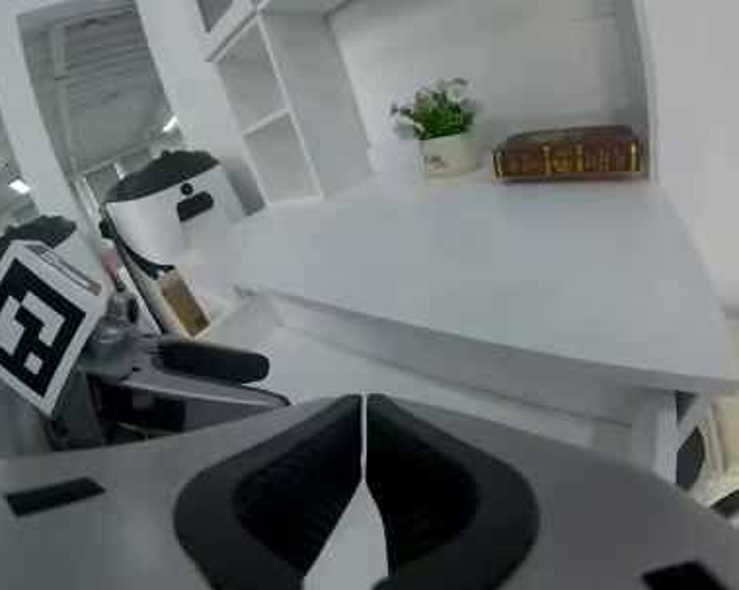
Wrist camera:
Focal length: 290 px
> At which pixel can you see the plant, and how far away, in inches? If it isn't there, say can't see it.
[439, 125], 19.0 in
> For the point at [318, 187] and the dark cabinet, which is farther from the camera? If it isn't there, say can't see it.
can't see it
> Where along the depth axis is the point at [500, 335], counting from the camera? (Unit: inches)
Approximately 8.3 in.
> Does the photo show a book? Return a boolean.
True
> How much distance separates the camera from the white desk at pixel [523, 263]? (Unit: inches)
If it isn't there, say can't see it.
Approximately 10.6 in.
